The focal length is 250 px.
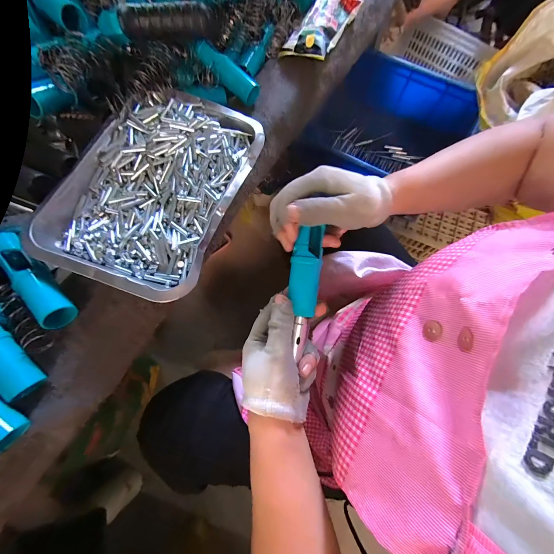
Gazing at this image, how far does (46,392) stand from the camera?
0.244 m

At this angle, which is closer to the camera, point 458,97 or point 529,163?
point 529,163

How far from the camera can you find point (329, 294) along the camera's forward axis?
19.98 inches

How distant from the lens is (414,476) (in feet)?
0.534

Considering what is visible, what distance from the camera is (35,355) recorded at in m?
0.242

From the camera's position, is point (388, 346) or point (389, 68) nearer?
point (388, 346)

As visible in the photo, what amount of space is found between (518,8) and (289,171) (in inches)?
37.11

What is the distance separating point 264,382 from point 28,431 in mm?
222

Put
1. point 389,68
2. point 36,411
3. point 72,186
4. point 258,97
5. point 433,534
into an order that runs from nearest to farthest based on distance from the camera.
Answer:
1. point 433,534
2. point 36,411
3. point 72,186
4. point 258,97
5. point 389,68

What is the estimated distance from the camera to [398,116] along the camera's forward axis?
688mm

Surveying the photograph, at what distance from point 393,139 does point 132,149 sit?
698mm

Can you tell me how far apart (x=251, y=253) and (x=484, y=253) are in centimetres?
79.2

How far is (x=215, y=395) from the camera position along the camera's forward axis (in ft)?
1.485

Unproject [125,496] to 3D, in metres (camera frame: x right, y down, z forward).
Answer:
(-0.370, 0.535, 0.618)

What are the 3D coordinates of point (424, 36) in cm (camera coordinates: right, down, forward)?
(56.1, -92.0, 96.9)

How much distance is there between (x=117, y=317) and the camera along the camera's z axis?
274 mm

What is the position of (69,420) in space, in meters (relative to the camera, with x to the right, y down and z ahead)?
(-0.211, 0.146, 0.258)

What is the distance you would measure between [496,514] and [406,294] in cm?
15.4

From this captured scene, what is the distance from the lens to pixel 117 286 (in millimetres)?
242

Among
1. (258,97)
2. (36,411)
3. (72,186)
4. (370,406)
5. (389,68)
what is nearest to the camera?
(370,406)

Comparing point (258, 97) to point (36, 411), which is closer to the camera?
point (36, 411)

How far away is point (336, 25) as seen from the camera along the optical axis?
1.337ft
